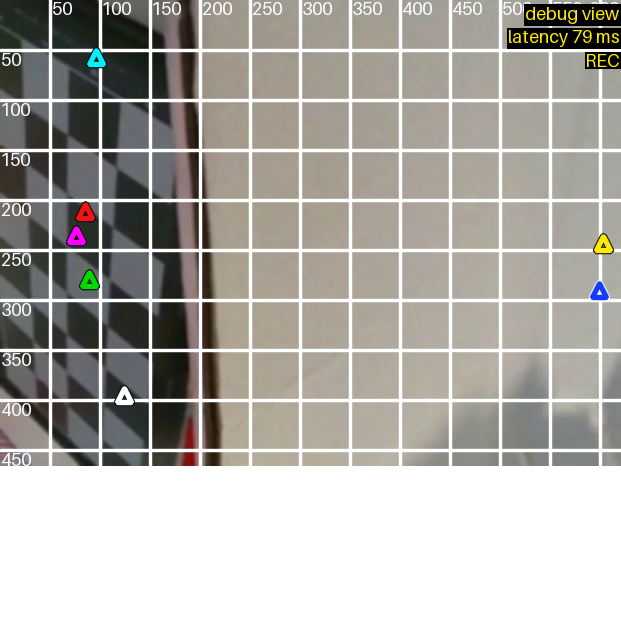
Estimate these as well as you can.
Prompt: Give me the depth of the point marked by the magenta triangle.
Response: 41.6 centimeters

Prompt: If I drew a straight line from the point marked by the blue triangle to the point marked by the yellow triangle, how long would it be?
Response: 2.0 centimeters

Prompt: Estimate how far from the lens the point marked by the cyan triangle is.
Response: 34.1 centimeters

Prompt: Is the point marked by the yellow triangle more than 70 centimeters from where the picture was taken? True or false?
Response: false

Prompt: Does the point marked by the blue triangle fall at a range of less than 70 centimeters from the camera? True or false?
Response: true

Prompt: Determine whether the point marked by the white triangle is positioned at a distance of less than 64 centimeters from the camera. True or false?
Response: true

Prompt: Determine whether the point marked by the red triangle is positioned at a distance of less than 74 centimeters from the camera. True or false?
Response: true

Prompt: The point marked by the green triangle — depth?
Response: 42.8 centimeters

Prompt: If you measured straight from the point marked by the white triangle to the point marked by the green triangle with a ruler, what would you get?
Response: 8.5 centimeters

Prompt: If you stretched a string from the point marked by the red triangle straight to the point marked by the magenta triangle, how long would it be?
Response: 2.4 centimeters

